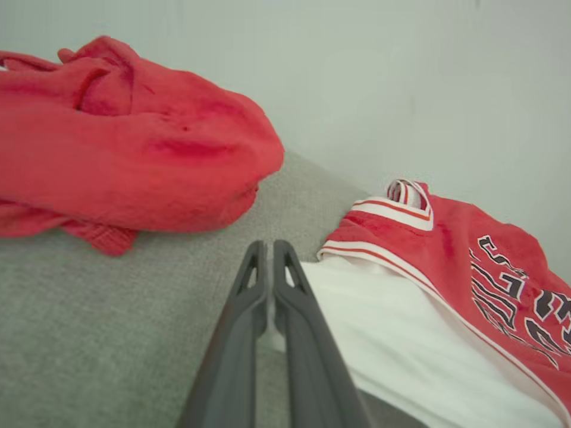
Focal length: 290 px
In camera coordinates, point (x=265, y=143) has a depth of 14.9 cm.
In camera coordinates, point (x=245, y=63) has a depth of 49.9 cm.
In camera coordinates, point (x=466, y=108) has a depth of 49.8 cm.
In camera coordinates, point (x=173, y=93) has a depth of 16.1 cm.
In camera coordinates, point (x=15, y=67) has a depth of 14.8 cm.
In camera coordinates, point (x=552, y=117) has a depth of 48.6 cm.
